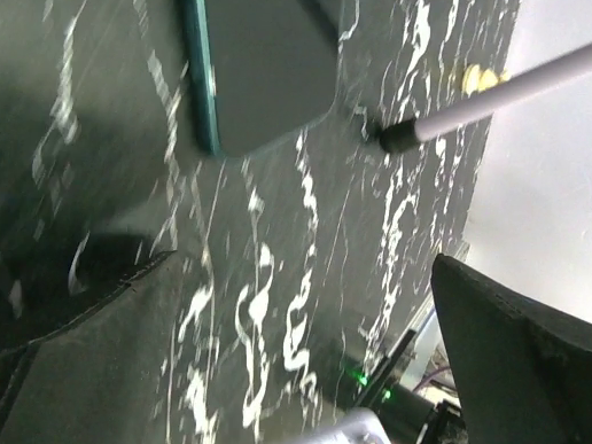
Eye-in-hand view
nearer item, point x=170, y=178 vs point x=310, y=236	point x=170, y=178
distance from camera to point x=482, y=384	11cm
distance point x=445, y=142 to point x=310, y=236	21cm
